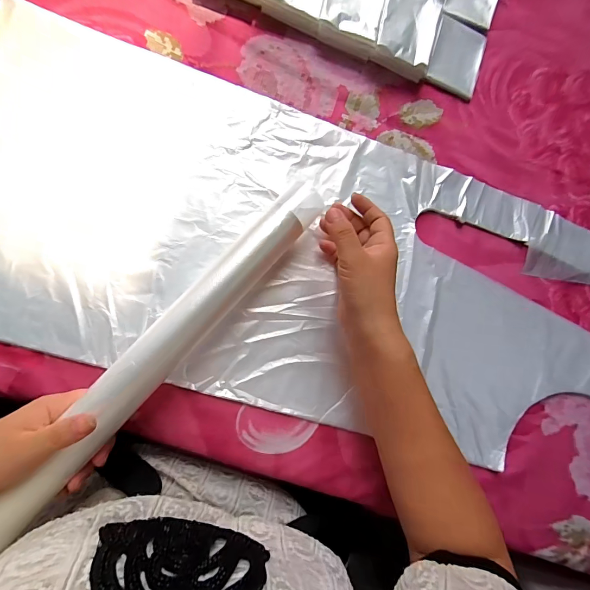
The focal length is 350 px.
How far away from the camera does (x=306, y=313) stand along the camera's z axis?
35.4cm

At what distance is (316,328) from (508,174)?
29.4cm

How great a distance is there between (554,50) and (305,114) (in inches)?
13.54

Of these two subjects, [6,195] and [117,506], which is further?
[6,195]

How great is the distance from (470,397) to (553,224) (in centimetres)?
22.7

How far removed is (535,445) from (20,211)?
573 mm

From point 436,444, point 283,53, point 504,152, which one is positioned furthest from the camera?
point 504,152

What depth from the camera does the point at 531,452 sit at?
0.378 metres

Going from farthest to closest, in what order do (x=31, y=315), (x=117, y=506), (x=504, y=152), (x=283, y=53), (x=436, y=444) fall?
(x=504, y=152) > (x=283, y=53) > (x=31, y=315) > (x=436, y=444) > (x=117, y=506)

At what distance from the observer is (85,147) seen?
32.8cm

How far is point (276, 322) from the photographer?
1.147ft

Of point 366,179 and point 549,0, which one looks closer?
point 366,179

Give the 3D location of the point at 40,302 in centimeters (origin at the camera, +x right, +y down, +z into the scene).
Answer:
(-22.9, 0.7, 31.3)

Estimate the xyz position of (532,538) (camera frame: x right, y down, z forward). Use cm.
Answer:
(26.1, 26.7, 37.5)

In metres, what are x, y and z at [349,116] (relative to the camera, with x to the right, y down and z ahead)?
(0.060, -0.196, 0.380)

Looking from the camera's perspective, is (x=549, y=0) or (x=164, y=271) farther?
(x=549, y=0)

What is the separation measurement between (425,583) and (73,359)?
32.8cm

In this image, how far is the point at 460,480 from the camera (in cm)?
27.2

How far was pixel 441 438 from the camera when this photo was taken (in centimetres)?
28.2

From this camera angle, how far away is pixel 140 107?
0.338m

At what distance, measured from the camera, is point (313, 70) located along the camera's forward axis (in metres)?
0.375

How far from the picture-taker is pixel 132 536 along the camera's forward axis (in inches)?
8.39

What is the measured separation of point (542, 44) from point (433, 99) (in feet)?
0.585
